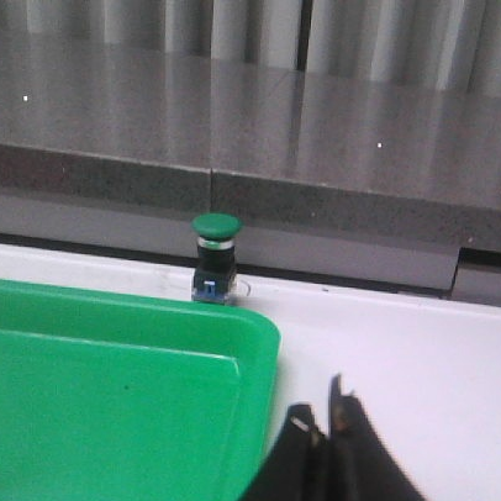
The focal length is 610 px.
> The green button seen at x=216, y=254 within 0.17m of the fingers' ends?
No
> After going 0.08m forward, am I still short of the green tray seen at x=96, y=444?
Yes
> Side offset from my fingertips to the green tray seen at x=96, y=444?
0.128m to the left
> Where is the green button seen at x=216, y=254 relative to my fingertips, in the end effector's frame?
0.081m to the left, 0.073m down, 0.346m forward
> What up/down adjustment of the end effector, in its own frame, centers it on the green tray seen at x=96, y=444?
0.137m down
